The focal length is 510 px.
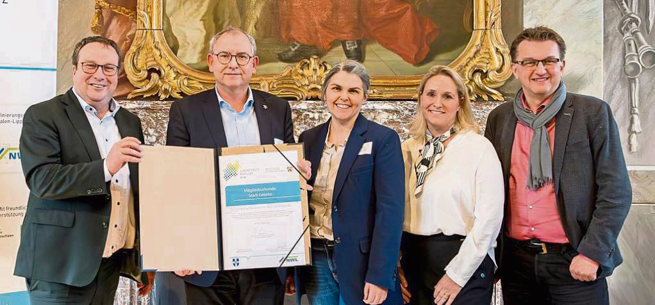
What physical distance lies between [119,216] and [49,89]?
1733mm

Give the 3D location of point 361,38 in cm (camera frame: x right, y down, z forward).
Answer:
(29, -96, 426)

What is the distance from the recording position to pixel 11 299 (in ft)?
11.7

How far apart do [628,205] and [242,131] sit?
6.17 ft

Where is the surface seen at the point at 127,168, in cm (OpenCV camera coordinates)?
(-102, 8, 258)

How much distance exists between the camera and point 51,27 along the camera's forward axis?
3.72m

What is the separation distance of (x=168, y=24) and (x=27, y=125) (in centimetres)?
209

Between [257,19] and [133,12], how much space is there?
1.04 meters

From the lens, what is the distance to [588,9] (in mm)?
4215

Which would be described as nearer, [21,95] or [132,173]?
[132,173]

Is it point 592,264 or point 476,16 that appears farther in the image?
point 476,16

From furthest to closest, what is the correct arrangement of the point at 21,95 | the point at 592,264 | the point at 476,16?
the point at 476,16, the point at 21,95, the point at 592,264

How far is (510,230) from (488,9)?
2.28 metres

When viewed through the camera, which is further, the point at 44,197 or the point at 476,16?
the point at 476,16

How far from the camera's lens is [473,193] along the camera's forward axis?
2.45 meters

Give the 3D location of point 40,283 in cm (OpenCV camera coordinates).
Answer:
(-134, 61, 237)

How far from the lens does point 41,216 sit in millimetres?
2367

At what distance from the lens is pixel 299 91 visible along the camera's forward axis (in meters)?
4.21

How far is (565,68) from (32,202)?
3.96 meters

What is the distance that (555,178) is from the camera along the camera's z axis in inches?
96.0

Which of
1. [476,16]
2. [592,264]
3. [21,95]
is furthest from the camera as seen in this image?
[476,16]

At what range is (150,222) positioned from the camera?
7.43 ft

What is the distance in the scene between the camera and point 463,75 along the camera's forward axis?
13.8 feet
